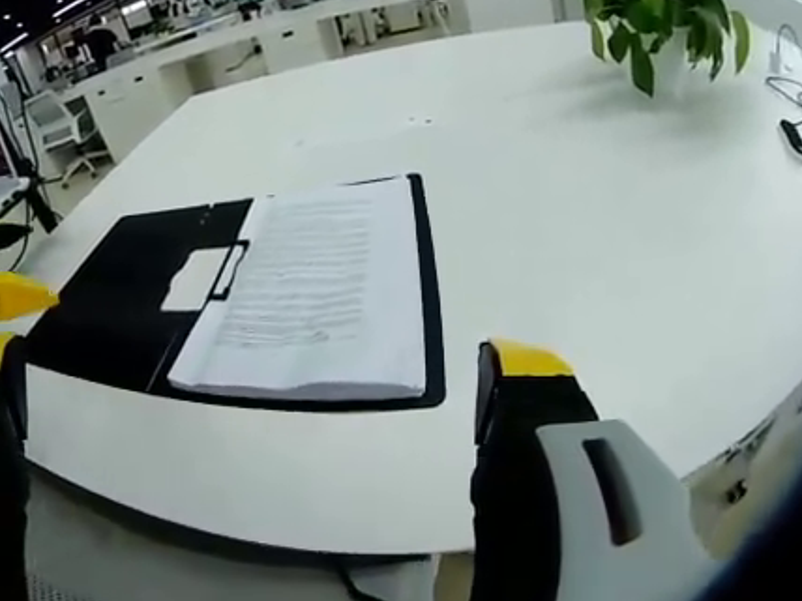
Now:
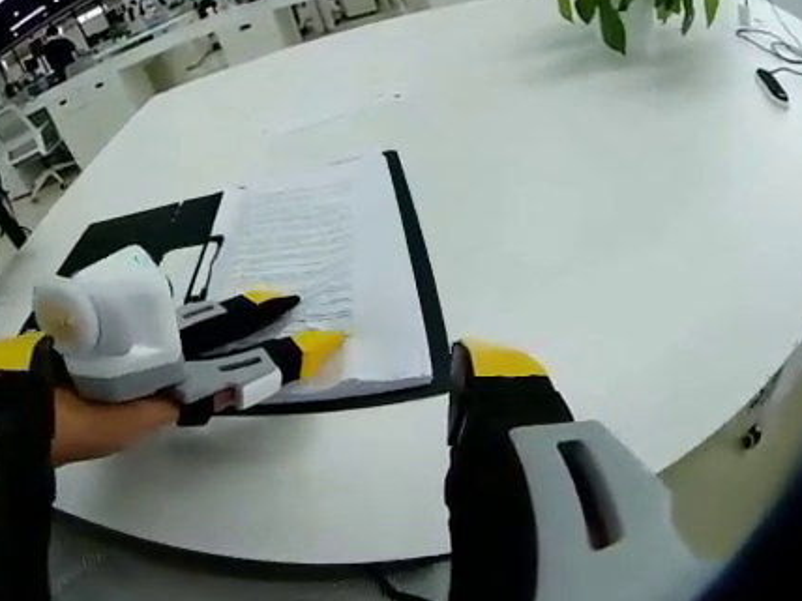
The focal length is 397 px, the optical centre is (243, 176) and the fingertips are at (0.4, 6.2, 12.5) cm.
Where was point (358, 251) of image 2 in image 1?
[373, 266]
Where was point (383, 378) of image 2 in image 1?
[383, 385]
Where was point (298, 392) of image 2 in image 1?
[305, 391]
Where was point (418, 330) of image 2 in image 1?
[418, 345]
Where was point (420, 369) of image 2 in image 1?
[415, 382]
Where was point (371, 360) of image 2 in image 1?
[374, 368]
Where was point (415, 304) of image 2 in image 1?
[419, 320]
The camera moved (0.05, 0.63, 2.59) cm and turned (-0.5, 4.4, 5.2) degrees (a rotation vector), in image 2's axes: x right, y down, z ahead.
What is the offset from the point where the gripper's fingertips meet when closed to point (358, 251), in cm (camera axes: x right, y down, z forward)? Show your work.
In image 1: (373, 266)
Lens distortion: too large to triangulate
Estimated depth ≈ 33.9 cm
Right of the camera ≈ 10.3 cm
Down from the camera ≈ 6.7 cm
Offset = (right, down, depth) - fingertips = (10.3, 6.7, 33.9) - (0.4, 6.2, 12.5) = (9.9, 0.5, 21.4) cm
Would the fingertips close on that exact spot? no
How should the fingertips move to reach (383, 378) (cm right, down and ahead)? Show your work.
In image 1: (383, 385)
Lens distortion: too large to triangulate
Estimated depth ≈ 22.4 cm
Right of the camera ≈ 9.2 cm
Down from the camera ≈ 13.3 cm
Offset = (right, down, depth) - fingertips = (9.2, 13.3, 22.4) - (0.4, 6.2, 12.5) = (8.8, 7.1, 9.9) cm
Would the fingertips close on that exact spot? no
